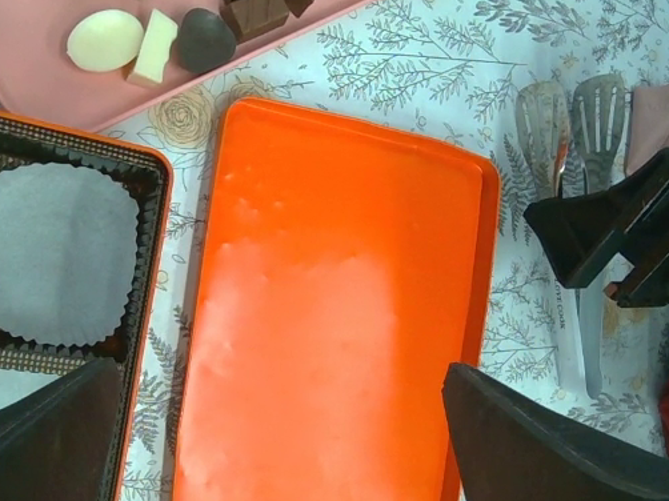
Is 'go left' good advice for getting the gripper to the chocolate near (204,41), judging by the camera view?
A: no
B: yes
B
After mirroring the image top-to-bottom, is the pink tray near (16,13) on the left or right side?
A: left
B: right
A
